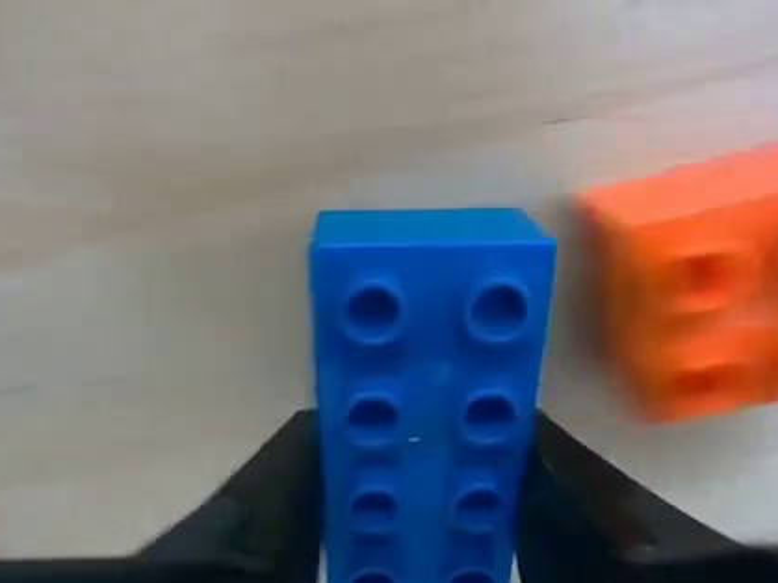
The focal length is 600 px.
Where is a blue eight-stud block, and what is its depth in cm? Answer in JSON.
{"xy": [433, 401], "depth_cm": 8.4}
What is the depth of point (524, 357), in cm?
8.2
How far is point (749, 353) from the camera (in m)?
0.087
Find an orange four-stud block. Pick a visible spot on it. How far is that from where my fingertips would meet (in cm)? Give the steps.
Where the fingertips would meet: pixel (408, 444), depth: about 11.0 cm
Orange four-stud block: pixel (738, 279), depth: about 8.2 cm
Forward = object depth - fingertip depth = 8.2 - 11.0 = -2.8 cm
Right of the fingertips: about 4.3 cm
Down from the fingertips: about -2.7 cm
Total distance = sqrt(forward^2 + right^2 + down^2) = sqrt((-2.8)^2 + 4.3^2 + (-2.7)^2) = 5.8 cm
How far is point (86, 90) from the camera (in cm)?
9.3
